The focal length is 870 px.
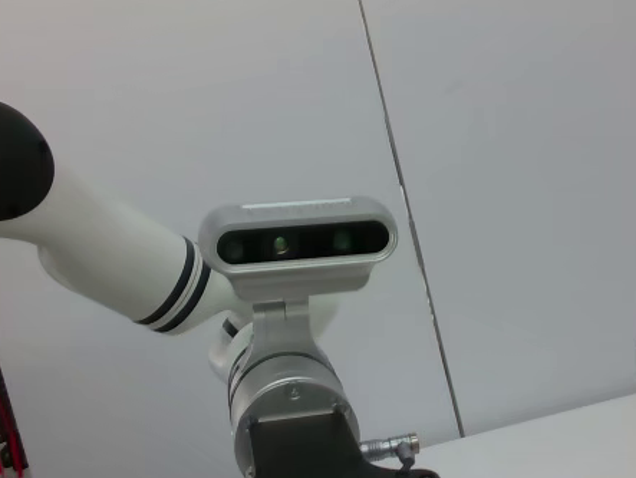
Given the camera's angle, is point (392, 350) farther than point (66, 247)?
Yes

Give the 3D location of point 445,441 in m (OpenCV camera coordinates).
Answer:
(0.122, 0.194, 0.822)

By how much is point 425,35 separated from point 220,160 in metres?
0.219

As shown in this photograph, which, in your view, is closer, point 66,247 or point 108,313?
point 66,247

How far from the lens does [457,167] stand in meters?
0.808

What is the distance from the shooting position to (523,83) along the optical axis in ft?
2.644

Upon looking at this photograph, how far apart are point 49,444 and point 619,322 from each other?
54.5cm

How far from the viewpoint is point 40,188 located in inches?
17.06

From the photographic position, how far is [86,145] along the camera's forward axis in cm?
79.2

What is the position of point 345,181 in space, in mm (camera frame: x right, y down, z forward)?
(25, -53, 803)

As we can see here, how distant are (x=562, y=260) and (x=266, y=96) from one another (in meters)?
0.317

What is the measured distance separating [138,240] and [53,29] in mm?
365

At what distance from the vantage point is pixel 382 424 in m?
0.818

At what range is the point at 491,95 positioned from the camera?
0.805 metres

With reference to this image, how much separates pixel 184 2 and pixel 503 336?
0.422m

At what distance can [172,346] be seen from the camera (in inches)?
31.78

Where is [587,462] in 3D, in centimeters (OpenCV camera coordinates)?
(22.0, 18.3, 69.3)

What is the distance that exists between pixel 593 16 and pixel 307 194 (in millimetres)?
313

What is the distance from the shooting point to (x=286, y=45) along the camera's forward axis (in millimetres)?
794

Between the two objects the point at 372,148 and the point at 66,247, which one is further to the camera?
the point at 372,148

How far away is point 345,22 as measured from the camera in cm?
79.5
